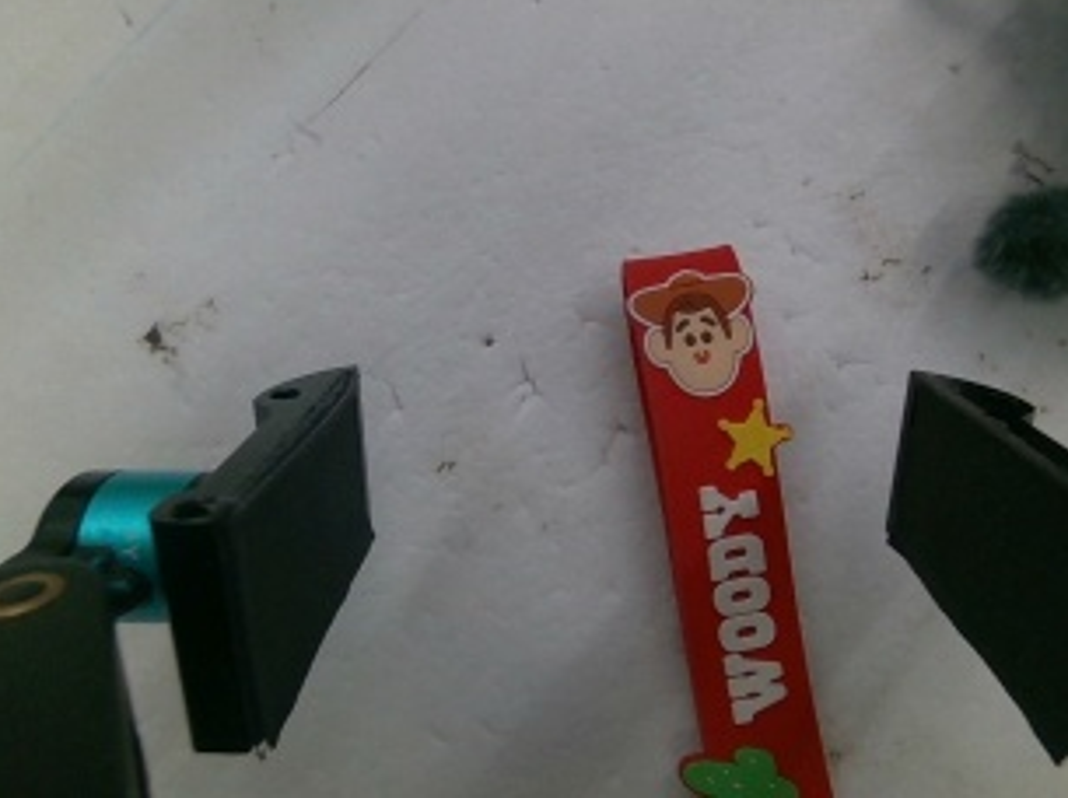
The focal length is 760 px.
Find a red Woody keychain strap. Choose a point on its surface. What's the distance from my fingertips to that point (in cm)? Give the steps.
Where the fingertips would meet: pixel (621, 428), depth ≈ 11.4 cm
Red Woody keychain strap: pixel (688, 292), depth ≈ 10.8 cm
Forward = object depth − fingertip depth = 10.8 − 11.4 = -0.6 cm
Right of the fingertips ≈ 0.9 cm
Down from the fingertips ≈ -2.0 cm
Straight-line distance = √(forward² + right² + down²) = √((-0.6)² + 0.9² + (-2.0)²) = 2.3 cm
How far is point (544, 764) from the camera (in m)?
0.109
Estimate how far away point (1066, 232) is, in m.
0.103
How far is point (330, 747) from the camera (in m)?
0.109
